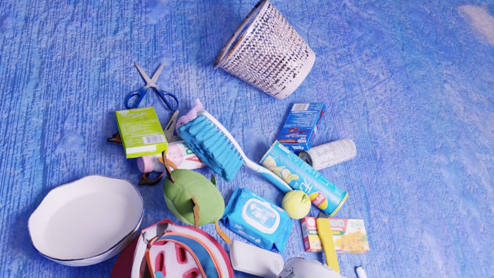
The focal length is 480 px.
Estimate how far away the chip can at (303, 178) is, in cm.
111.3
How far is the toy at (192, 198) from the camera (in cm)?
91.6
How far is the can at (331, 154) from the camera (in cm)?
118.4
